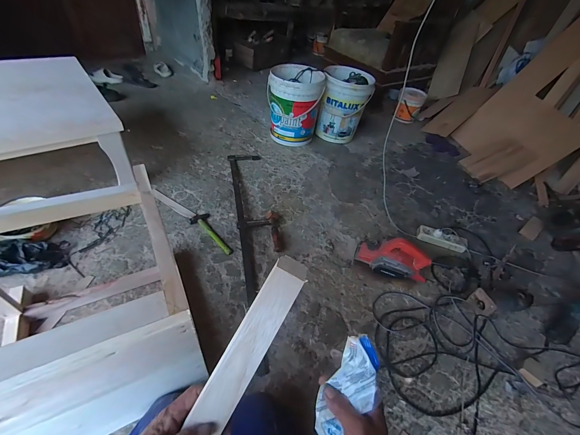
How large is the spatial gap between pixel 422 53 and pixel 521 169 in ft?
3.988

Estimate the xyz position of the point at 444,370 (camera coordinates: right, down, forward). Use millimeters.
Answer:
(474, 471, 838)

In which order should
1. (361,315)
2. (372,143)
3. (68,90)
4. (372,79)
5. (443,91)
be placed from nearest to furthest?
(361,315)
(68,90)
(372,79)
(372,143)
(443,91)

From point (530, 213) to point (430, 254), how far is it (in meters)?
0.705

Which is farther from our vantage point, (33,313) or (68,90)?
(68,90)

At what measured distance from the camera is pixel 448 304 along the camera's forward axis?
3.251ft

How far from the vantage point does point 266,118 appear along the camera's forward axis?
185.7 cm

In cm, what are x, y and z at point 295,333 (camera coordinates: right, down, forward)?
(1.9, 37.1, 87.2)

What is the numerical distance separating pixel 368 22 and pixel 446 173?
147.0 cm

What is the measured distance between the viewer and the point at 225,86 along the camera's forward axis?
84.65 inches

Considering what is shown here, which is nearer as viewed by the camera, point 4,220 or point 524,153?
point 4,220

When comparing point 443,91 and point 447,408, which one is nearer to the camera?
point 447,408

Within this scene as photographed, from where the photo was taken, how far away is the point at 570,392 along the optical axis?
822 mm

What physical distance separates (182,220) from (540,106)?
2046 millimetres

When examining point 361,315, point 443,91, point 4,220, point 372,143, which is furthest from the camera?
point 443,91

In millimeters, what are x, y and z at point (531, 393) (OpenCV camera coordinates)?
(712, 519, 804)

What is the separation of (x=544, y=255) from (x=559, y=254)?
8.3 cm

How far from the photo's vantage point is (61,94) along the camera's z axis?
1065 millimetres

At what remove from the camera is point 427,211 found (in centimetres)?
135.1

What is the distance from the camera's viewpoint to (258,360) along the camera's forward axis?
0.379 m

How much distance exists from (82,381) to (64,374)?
0.048 m

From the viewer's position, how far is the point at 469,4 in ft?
6.413

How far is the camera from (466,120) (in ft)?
6.046
